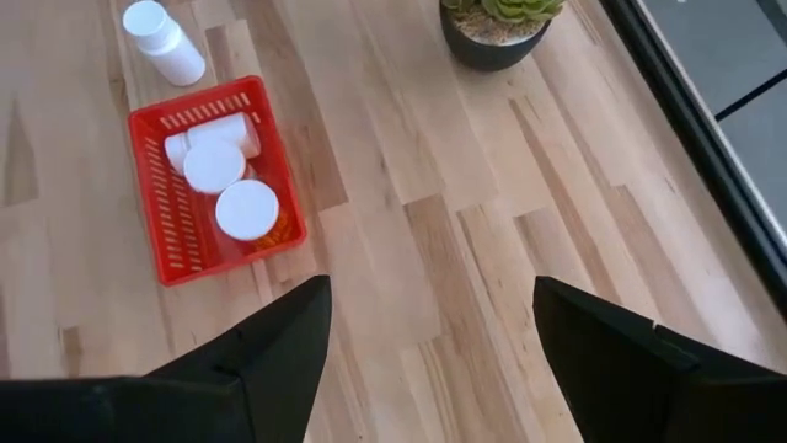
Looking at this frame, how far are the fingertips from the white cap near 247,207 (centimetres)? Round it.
22 centimetres.
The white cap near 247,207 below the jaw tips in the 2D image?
No.
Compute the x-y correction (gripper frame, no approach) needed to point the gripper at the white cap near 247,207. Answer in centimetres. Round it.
Left 12 centimetres; down 4 centimetres.
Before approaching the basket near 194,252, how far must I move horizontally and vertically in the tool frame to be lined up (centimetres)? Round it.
Left 19 centimetres; down 9 centimetres.
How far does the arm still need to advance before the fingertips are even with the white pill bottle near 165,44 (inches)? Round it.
11 inches.
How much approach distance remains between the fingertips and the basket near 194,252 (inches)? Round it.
8 inches.
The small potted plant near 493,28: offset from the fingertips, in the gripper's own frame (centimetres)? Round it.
Right 7 centimetres; up 9 centimetres; forward 28 centimetres.
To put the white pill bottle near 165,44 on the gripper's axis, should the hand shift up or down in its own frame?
Up.
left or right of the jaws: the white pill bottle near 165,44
Left.
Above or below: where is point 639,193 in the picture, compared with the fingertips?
Above.
